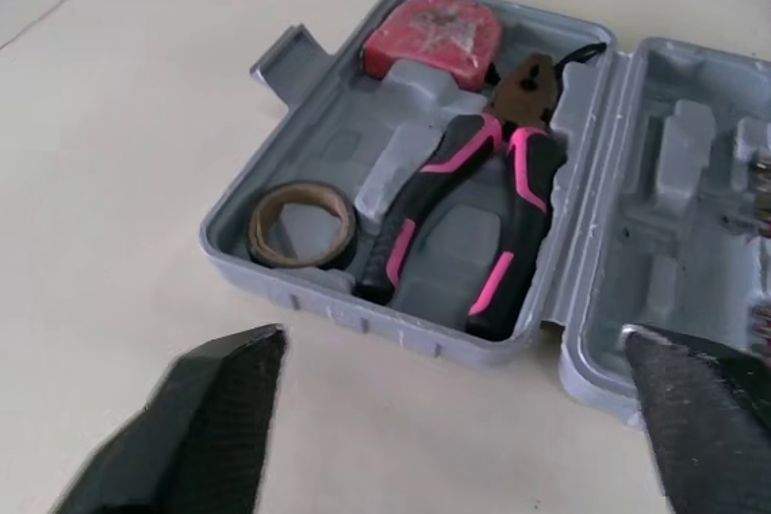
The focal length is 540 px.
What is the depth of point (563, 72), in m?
0.250
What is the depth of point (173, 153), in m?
0.227
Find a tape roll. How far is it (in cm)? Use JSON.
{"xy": [259, 229], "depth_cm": 19.3}
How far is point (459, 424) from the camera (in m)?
0.167
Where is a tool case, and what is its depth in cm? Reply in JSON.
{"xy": [310, 294], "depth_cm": 17.3}
